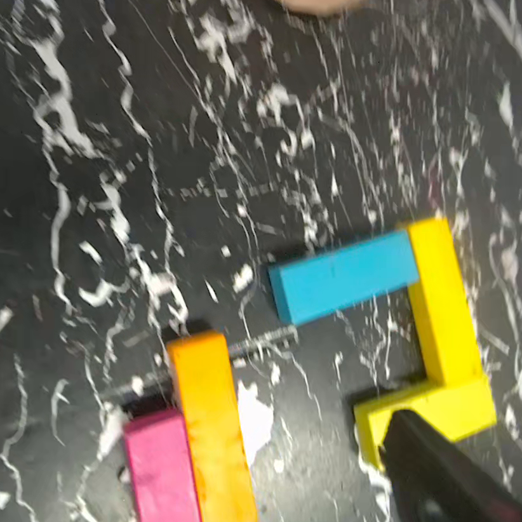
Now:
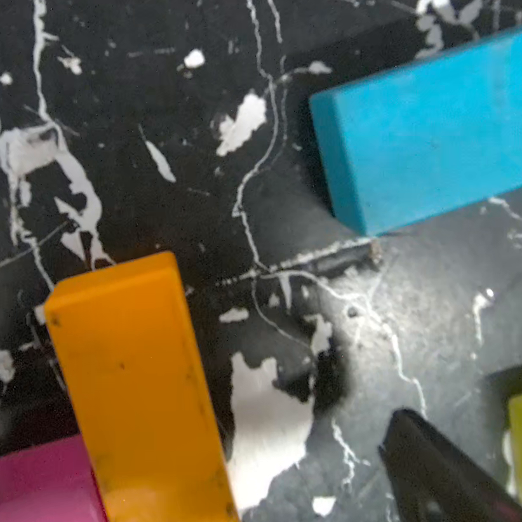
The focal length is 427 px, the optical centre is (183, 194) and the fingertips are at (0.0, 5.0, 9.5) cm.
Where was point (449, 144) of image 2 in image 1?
[319, 289]
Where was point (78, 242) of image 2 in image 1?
[176, 326]
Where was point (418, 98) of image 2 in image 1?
[307, 272]
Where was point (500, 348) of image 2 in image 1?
[347, 383]
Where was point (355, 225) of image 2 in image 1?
[288, 321]
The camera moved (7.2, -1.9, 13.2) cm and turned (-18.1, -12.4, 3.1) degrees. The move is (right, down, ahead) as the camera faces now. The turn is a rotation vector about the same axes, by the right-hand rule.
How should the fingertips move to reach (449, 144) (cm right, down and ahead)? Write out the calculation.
Match in image 1: (319, 289)
Lens distortion: small
With the camera's turn undone = (319, 289) rotated by (18.1, 12.4, -3.1) degrees = (429, 144)
Shift in x = 429 - 449 = -20 px
Pixels from centre = 429 - 183 = 246 px
Depth = (focal length * move right - pixels from centre * move ahead) / shift = (427 * 7.2 - 246 * 13.2) / (-20) = (3074.4 - 3247.2) / (-20) = -172.8 / (-20) = 8.6 cm
Right of the camera = (x - centre x) * depth / focal length = (449 - 183) * 8.6 / 427 = 5.4 cm
Down from the camera = (y - centre y) * depth / focal length = (144 - 194) * 8.6 / 427 = -1.0 cm
Offset = (right, down, depth) - fingertips = (5.4, -1.0, 8.6) - (0.0, 5.0, 9.5) = (5.4, -6.0, -0.9) cm
If I closed now, would that point be between the fingertips? no
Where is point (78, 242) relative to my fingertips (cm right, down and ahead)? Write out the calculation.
Match in image 1: (176, 326)
Lens distortion: small
With the camera's turn undone = (176, 326) rotated by (18.1, 12.4, -3.1) degrees = (272, 186)
Shift in x = 272 - 78 = 194 px
Pixels from centre = 272 - 183 = 89 px
Depth = (focal length * move right - pixels from centre * move ahead) / shift = (427 * 7.2 - 89 * 13.2) / 194 = (3074.4 - 1174.8) / 194 = 1899.6 / 194 = 9.8 cm
Right of the camera = (x - centre x) * depth / focal length = (78 - 183) * 9.8 / 427 = -2.4 cm
Down from the camera = (y - centre y) * depth / focal length = (242 - 194) * 9.8 / 427 = 1.1 cm
Offset = (right, down, depth) - fingertips = (-2.4, 1.1, 9.8) - (0.0, 5.0, 9.5) = (-2.4, -3.9, 0.3) cm
If I closed now, would that point be between the fingertips? no
